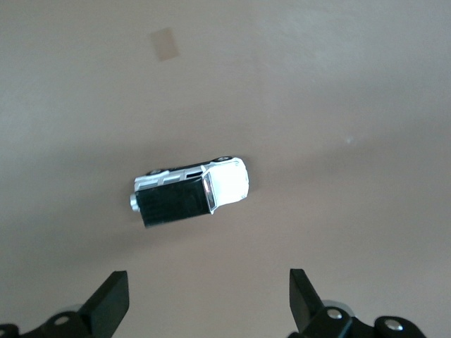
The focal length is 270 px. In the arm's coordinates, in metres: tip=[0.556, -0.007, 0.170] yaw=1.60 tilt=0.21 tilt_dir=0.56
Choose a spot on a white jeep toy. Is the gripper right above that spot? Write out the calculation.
White jeep toy: pixel (192, 193)
Where the gripper would land: (204, 198)
Error right in the picture ~ -0.012 m
Error up in the picture ~ 0.006 m
Picture right, in the arm's axes = (cos(yaw), sin(yaw)) = (cos(1.60), sin(1.60)) = (-0.029, 1.000)
Picture up, in the arm's axes = (-sin(yaw), cos(yaw)) = (-1.000, -0.029)
Move = error right * picture right + error up * picture up = -0.012 * (-0.029, 1.000) + 0.006 * (-1.000, -0.029) = (-0.006, -0.012) m
Goal = tip + move = (0.556, -0.007) + (-0.006, -0.012) = (0.550, -0.019) m
Length of the move = sqrt((-0.006)**2 + (-0.012)**2) = 0.013 m
Lined up (within 0.02 m)? 0.013 < 0.02, so yes
